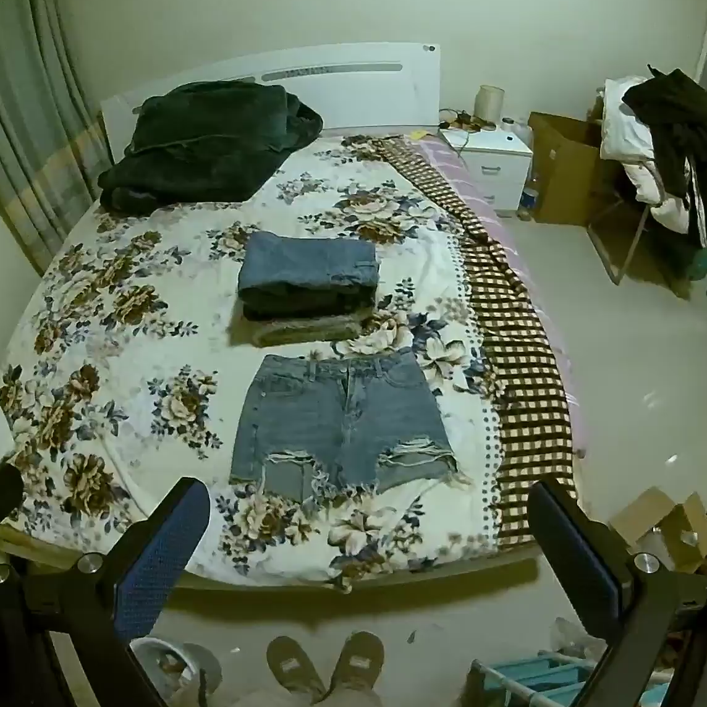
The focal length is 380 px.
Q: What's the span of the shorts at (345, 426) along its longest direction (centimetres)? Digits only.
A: 46.0
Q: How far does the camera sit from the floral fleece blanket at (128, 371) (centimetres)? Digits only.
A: 91.3
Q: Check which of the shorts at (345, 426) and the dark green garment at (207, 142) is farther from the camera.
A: dark green garment
